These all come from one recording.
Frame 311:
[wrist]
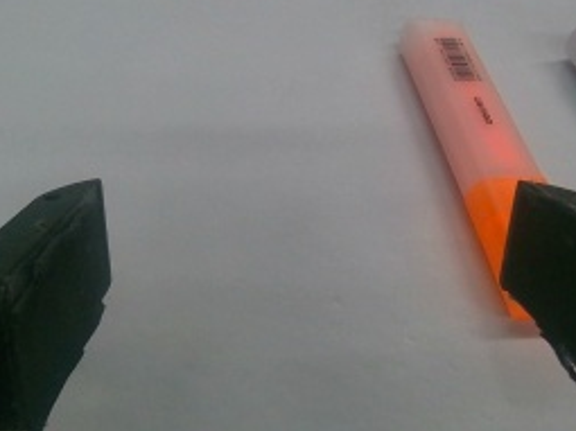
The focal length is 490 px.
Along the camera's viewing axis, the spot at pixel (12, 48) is 176 mm out.
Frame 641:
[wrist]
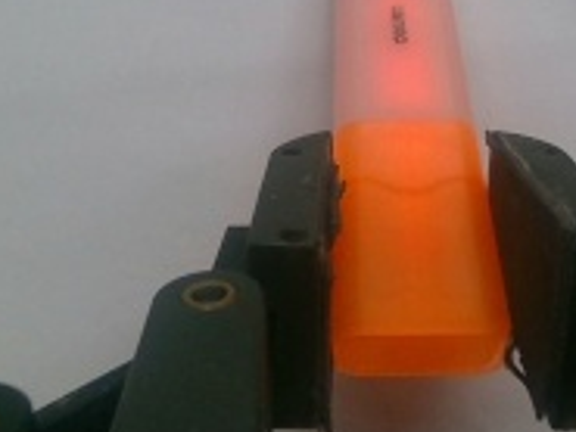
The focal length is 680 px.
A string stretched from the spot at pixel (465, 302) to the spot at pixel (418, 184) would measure 18 mm.
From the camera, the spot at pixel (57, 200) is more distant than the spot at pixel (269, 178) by 49 mm.
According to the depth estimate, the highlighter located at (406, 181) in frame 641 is 91 mm from the camera.
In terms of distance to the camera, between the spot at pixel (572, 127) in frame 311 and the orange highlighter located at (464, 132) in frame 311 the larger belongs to the spot at pixel (572, 127) in frame 311.
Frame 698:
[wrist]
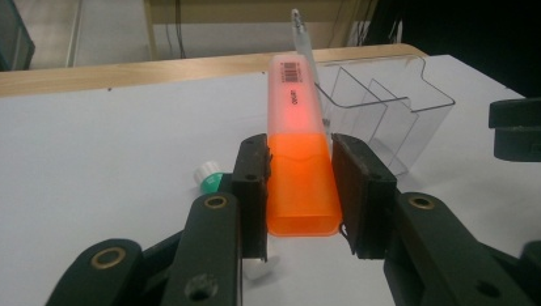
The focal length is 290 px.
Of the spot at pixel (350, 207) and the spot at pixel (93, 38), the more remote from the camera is the spot at pixel (93, 38).
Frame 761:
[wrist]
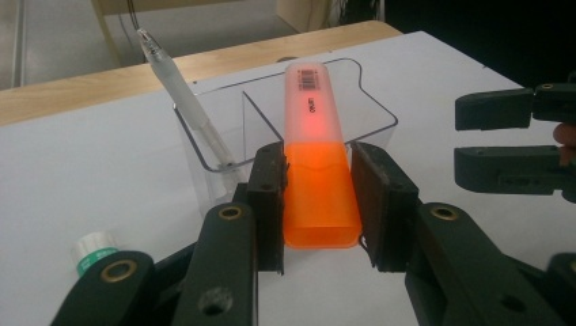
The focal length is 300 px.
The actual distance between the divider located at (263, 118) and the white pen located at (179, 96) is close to 46 mm.
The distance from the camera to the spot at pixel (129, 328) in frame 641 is 125 mm.
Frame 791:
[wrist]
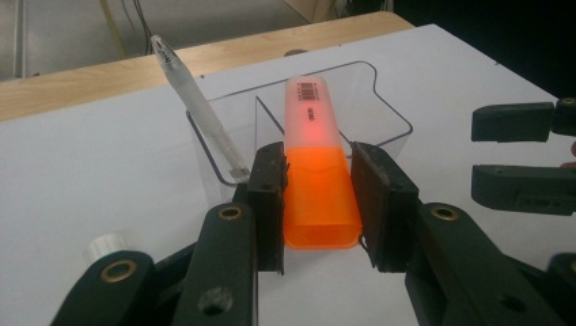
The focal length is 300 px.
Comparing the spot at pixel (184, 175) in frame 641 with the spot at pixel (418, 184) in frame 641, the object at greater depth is the spot at pixel (184, 175) in frame 641.
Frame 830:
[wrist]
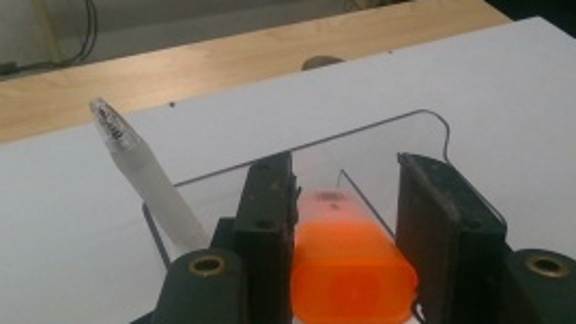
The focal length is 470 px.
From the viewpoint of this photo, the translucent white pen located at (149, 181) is 148 mm away.
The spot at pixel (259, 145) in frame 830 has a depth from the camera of 329 mm.
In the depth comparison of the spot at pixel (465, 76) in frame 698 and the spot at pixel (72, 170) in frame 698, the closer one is the spot at pixel (72, 170) in frame 698.
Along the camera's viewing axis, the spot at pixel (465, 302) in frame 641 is 81 mm out.
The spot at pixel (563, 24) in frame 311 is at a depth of 225 mm.
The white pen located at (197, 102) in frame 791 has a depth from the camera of 153 mm.
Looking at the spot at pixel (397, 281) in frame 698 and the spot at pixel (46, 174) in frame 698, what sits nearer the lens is the spot at pixel (397, 281) in frame 698.
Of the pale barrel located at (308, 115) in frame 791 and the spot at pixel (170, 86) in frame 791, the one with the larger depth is the spot at pixel (170, 86) in frame 791.
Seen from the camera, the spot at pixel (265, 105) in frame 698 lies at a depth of 354 mm.
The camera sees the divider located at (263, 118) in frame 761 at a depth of 167 mm.
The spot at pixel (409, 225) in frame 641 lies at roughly 87 mm from the camera.
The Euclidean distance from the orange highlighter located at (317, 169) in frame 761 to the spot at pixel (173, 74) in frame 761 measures 101 mm.
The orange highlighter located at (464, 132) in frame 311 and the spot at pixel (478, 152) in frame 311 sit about 9 mm from each other.
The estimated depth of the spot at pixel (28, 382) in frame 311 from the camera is 65 mm.
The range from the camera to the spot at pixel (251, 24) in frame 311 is 199 mm.
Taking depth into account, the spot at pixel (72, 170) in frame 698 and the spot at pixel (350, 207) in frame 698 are 254 mm apart.
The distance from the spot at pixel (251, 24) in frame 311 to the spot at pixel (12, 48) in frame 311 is 94 mm.
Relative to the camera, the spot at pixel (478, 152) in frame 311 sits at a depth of 156 mm.
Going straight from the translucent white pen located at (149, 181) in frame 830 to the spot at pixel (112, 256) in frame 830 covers 130 mm.
